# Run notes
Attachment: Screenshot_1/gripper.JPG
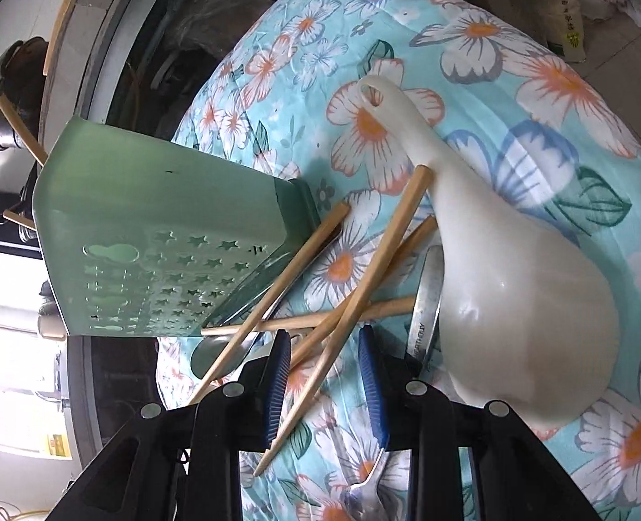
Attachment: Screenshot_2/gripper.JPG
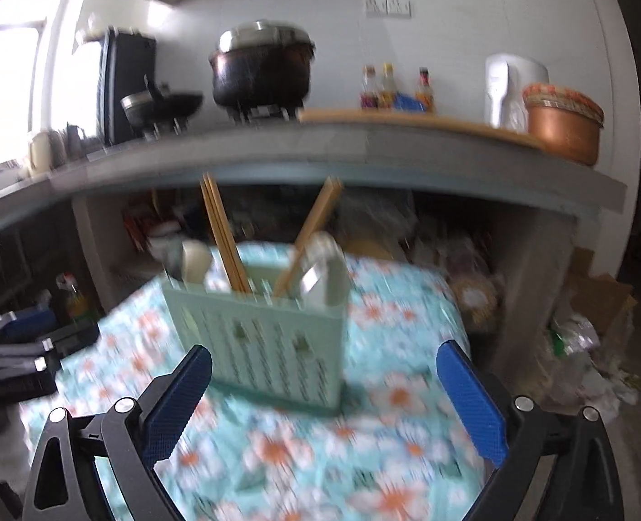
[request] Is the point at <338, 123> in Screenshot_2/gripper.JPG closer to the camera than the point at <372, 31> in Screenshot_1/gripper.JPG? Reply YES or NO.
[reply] NO
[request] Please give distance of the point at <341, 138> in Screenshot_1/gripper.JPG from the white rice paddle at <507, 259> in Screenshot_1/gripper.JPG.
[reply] 10.2 cm
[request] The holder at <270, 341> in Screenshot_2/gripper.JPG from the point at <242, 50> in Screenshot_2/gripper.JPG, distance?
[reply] 65.4 cm
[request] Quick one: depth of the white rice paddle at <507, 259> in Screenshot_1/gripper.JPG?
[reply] 7.3 cm
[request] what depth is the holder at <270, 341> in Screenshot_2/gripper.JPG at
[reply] 22.9 cm
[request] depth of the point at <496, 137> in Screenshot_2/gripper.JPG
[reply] 36.4 cm
